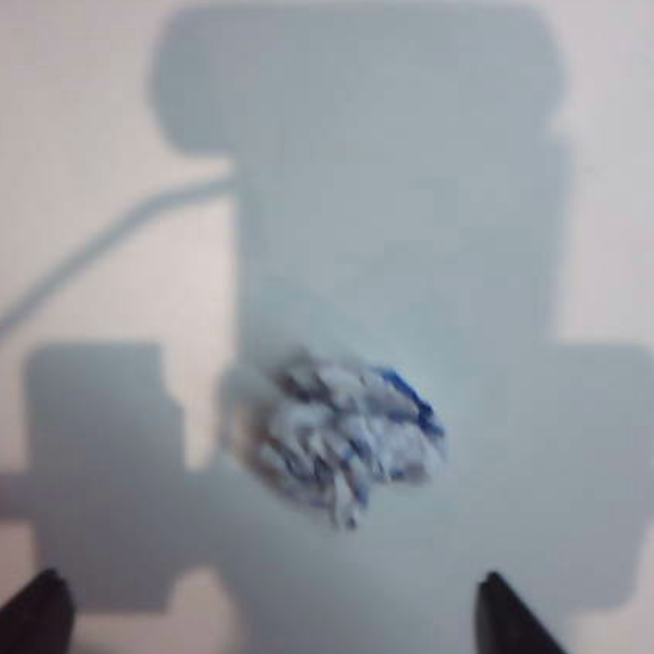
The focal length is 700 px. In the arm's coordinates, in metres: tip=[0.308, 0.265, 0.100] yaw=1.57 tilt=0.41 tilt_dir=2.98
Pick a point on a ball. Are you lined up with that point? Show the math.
Ball: pixel (344, 434)
Going straight down, the gripper lands at: (286, 459)
Error right in the picture ≈ 0.012 m
Error up in the picture ≈ 0.006 m
Picture right, in the arm's axes = (cos(yaw), sin(yaw)) = (cos(1.57), sin(1.57)) = (0.001, 1.000)
Picture up, in the arm's axes = (-sin(yaw), cos(yaw)) = (-1.000, 0.001)
Move = error right · picture right + error up · picture up = 0.012 · (0.001, 1.000) + 0.006 · (-1.000, 0.001) = (-0.006, 0.012) m
New position = tip + move = (0.308, 0.265) + (-0.006, 0.012) = (0.302, 0.277) m
Length of the move = √((-0.006)² + 0.012²) = 0.013 m
Lined up (within 0.02 m)? 0.013 < 0.02, so yes
